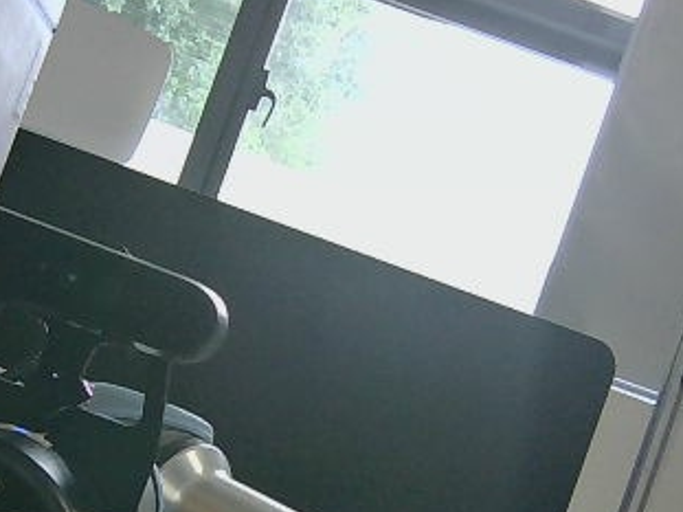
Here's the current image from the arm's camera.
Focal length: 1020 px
Q: How far back from the lens is the point at [34, 253]? Spell it out.
A: Twenty-nine centimetres.
Q: So how far away from us is the point at [330, 253] in this picture? Spell it out.
A: Two hundred twenty-five centimetres.
Q: depth check: the point at [18, 240] vs the point at [231, 137], which is farther
A: The point at [231, 137].
Q: How far is the point at [258, 64] from me, looking through this camera? Spell it out.
A: Two hundred sixty-eight centimetres.
Q: In this picture, how far from the camera is the point at [282, 240]? Spell it out.
A: Two hundred twenty-four centimetres.
Q: Please estimate how far the point at [330, 253] lies from the point at [231, 137]. Spell it out.
A: Fifty-six centimetres.
